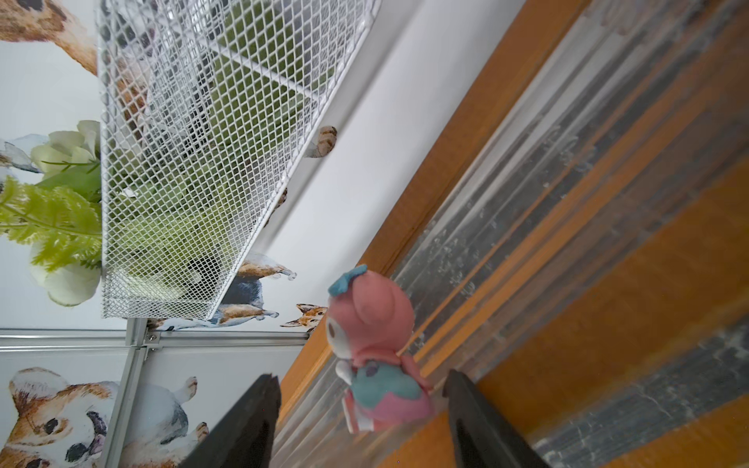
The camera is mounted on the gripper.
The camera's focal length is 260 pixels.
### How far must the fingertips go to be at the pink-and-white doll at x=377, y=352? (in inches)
0.5 inches

